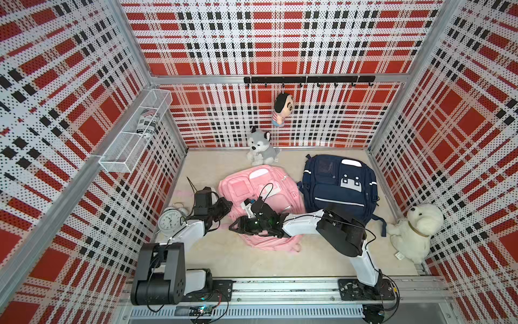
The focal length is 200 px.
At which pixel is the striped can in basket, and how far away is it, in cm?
(147, 124), 74.6 cm
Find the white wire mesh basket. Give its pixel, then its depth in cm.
(123, 155), 69.5 cm
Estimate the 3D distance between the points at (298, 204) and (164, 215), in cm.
62.4
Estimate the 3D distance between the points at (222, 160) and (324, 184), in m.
0.619
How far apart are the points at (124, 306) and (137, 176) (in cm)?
48.4
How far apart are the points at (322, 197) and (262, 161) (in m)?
0.377
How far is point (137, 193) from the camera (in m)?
0.845
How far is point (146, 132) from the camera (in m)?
0.733
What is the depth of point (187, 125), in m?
1.141
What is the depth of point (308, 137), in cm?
126.2
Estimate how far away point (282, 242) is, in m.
0.815
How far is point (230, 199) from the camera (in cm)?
93.0
